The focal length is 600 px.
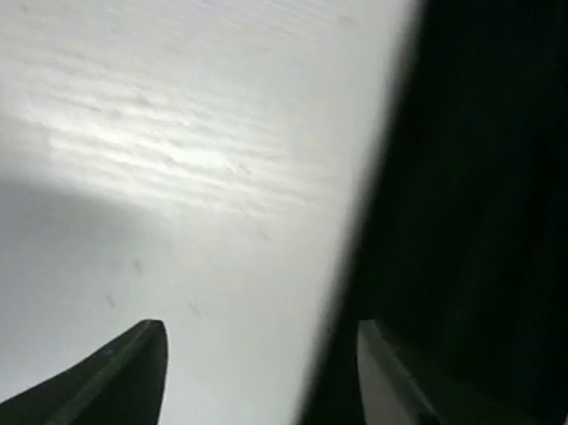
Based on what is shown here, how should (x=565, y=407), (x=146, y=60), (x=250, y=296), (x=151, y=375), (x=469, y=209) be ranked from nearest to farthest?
(x=151, y=375) → (x=146, y=60) → (x=250, y=296) → (x=469, y=209) → (x=565, y=407)

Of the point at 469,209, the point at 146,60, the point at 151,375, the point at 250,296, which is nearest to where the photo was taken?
the point at 151,375

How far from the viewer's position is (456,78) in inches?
10.79

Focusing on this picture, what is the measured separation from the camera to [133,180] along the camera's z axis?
20.7cm

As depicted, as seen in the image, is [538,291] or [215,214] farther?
[538,291]

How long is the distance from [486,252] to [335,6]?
145 millimetres

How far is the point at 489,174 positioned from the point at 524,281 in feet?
0.234

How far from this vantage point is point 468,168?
286 mm

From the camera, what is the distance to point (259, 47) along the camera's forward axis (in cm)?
22.3

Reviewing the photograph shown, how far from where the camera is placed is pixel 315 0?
0.762 feet

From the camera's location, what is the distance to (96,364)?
0.108 m

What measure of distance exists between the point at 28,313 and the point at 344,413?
15.6 centimetres

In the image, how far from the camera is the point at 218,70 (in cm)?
21.7

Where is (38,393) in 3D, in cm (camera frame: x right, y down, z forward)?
(-4.0, 2.9, 9.4)

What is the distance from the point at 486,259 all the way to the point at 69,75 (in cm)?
21.5

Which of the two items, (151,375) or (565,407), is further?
(565,407)

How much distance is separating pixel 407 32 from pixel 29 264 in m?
0.175

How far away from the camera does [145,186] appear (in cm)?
21.0

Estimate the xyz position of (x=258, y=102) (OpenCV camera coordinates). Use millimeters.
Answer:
(-10, -41, 227)

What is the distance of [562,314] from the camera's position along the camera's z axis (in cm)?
34.8

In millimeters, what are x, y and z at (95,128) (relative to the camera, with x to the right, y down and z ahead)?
(-62, -27, 198)

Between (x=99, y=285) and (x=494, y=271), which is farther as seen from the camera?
(x=494, y=271)
